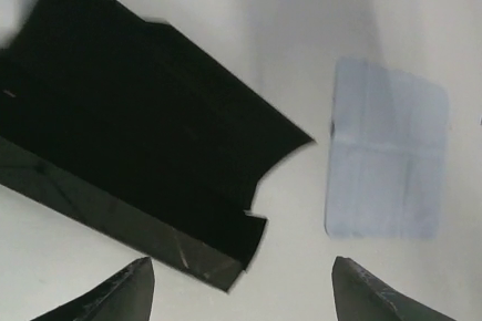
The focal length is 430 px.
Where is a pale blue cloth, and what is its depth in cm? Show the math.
Position in the image: (389, 134)
Opposite edges: (381, 235), (394, 71)
Size in the image = sqrt((394 - 381)^2 + (235 - 71)^2) = 165 px
Physical size ≈ 13.4 cm
Distance = focal length * physical size / size in the image = 430 * 13.4 / 165 = 34.9 cm
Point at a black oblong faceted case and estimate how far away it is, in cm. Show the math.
Position in the image: (101, 115)
Opposite edges: (82, 222), (190, 41)
Size in the image = sqrt((190 - 82)^2 + (222 - 41)^2) = 211 px
Physical size ≈ 10.7 cm
Distance = focal length * physical size / size in the image = 430 * 10.7 / 211 = 21.8 cm
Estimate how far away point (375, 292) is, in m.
0.108
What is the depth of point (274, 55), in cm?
28.7
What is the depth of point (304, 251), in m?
0.312
